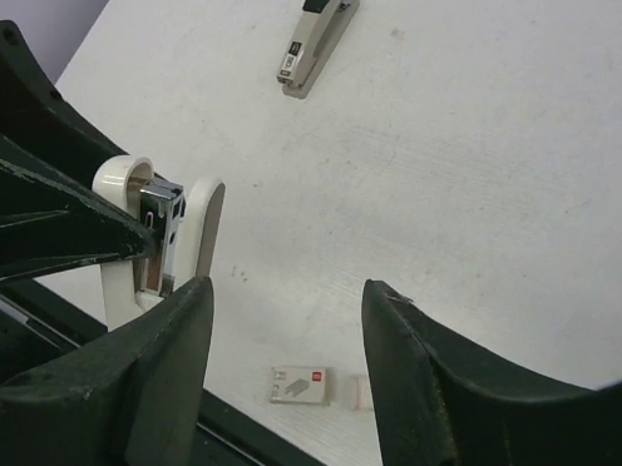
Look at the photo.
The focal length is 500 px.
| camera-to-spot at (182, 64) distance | 65.3 cm |
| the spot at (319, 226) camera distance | 51.0 cm |
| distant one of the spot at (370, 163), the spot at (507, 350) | the spot at (370, 163) |
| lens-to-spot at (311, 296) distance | 48.7 cm |
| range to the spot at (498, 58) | 50.9 cm |
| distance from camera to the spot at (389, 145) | 51.5 cm |
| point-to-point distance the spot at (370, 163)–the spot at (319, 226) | 8.4 cm |
